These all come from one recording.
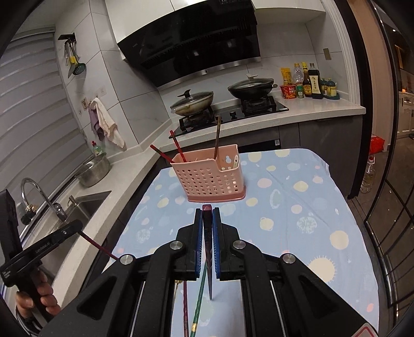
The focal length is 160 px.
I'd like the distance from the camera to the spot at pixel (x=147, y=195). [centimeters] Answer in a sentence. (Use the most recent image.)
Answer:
The photo places the spot at pixel (x=147, y=195) at a depth of 61.9 cm.
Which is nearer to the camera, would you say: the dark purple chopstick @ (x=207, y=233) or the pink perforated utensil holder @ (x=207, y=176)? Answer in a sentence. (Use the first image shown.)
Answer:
Comparing the dark purple chopstick @ (x=207, y=233) and the pink perforated utensil holder @ (x=207, y=176), the smaller distance from the camera belongs to the dark purple chopstick.
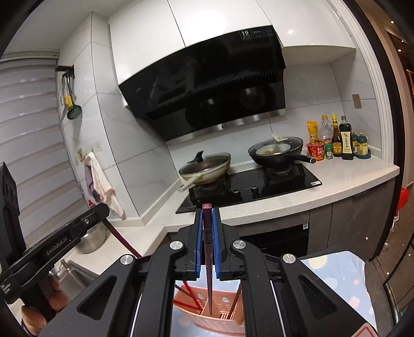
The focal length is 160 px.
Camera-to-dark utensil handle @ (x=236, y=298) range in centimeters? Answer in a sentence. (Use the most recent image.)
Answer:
From where the picture was taken, the dark utensil handle @ (x=236, y=298) is about 23.4 cm away.
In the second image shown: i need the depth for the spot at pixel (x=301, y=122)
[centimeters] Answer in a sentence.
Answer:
The camera depth at the spot at pixel (x=301, y=122) is 95.8 cm.
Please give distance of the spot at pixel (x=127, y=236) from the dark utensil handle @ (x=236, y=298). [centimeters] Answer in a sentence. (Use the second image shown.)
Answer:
Measured in 3D, the distance from the spot at pixel (x=127, y=236) to the dark utensil handle @ (x=236, y=298) is 67.3 cm.
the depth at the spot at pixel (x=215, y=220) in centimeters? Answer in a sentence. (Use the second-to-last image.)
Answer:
The distance from the camera to the spot at pixel (x=215, y=220) is 10.2 cm.
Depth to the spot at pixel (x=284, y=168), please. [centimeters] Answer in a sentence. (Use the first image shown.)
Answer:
Along the camera's viewing axis, the spot at pixel (x=284, y=168) is 49.2 cm out.
